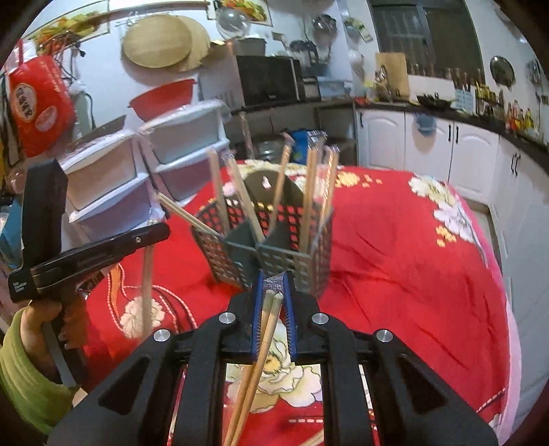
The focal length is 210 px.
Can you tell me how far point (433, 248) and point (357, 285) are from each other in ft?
0.54

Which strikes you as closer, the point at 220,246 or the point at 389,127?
the point at 220,246

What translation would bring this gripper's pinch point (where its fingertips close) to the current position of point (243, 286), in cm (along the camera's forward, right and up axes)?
(16.9, -4.4, -5.4)

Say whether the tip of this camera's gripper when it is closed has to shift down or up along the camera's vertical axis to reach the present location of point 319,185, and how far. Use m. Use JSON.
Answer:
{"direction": "up", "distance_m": 0.082}

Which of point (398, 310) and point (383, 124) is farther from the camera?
point (383, 124)

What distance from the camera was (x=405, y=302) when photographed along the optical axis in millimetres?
226

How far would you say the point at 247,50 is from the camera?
70.1cm

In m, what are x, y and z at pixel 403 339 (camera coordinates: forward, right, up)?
(0.188, 0.157, -0.137)

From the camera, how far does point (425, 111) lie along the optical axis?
106.8 centimetres

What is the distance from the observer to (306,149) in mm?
1138

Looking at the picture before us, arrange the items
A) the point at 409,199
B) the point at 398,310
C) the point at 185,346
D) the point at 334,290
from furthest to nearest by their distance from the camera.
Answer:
the point at 409,199 > the point at 334,290 > the point at 398,310 > the point at 185,346

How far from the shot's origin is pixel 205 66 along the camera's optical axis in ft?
2.70

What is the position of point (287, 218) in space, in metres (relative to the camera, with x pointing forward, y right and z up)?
(0.273, 0.020, 0.009)

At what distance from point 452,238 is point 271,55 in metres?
1.59

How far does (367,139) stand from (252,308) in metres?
1.85

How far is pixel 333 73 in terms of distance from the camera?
1.57 meters

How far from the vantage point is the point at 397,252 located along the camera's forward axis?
29.7 cm

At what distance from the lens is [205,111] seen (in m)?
0.67

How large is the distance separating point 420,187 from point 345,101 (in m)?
1.24

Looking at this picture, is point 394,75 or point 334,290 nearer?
point 334,290

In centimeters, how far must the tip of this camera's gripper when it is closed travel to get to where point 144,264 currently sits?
14.2

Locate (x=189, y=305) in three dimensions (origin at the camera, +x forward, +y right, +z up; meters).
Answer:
(0.295, -0.130, -0.125)

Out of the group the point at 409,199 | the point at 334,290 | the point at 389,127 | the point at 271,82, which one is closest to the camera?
the point at 334,290

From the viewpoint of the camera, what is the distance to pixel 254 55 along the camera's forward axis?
28.53 inches

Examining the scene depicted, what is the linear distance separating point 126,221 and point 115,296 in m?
0.41

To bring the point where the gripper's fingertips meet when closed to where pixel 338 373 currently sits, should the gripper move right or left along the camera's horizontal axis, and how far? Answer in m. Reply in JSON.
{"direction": "right", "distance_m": 0.017}

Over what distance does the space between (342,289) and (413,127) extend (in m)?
1.59
